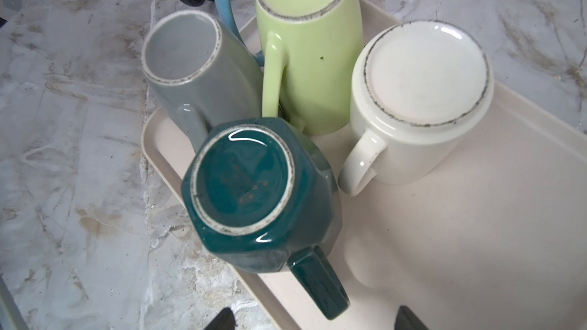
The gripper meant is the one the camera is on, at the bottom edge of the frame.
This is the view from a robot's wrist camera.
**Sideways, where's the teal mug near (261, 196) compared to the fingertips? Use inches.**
Left by 0.9in.

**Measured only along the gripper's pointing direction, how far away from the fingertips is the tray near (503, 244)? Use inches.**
3.1in.

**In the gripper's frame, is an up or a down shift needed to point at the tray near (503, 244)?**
Down.

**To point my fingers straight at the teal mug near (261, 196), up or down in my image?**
Up.

